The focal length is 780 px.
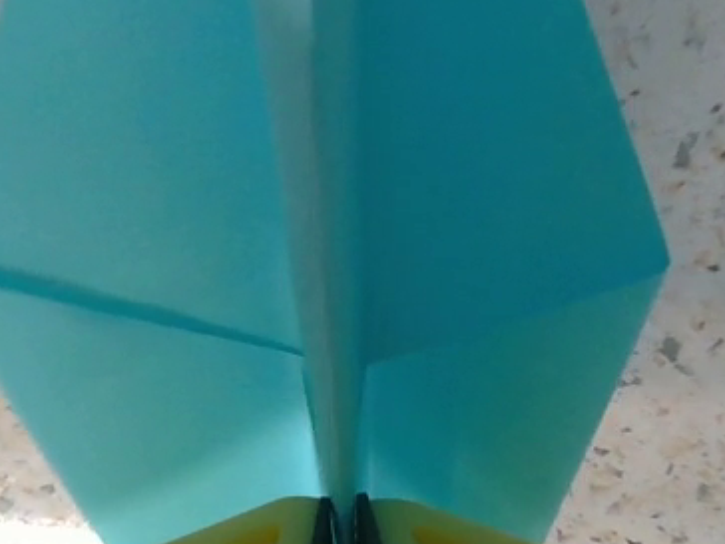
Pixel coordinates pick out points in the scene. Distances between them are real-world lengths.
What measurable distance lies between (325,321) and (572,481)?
0.051 metres

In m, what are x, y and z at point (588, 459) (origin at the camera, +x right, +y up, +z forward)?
(0.038, -0.031, 0.133)

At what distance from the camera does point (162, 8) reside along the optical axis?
114 mm

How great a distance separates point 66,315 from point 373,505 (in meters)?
0.061

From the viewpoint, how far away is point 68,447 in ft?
0.414

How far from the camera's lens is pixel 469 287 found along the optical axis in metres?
0.120

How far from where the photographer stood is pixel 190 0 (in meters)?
0.114

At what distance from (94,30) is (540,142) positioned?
6.9 centimetres

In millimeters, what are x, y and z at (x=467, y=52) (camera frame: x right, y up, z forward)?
(16, 33, 116)

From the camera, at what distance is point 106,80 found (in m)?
0.115

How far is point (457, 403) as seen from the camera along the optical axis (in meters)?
0.124

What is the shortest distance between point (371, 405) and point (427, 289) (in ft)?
0.066

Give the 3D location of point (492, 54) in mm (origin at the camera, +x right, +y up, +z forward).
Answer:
(19, 32, 116)

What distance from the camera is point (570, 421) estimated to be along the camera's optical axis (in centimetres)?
12.9

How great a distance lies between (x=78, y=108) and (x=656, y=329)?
0.098 meters

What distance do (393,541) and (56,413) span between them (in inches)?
2.79

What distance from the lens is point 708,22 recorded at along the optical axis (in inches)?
4.72

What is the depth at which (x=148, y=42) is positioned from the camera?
0.376 ft
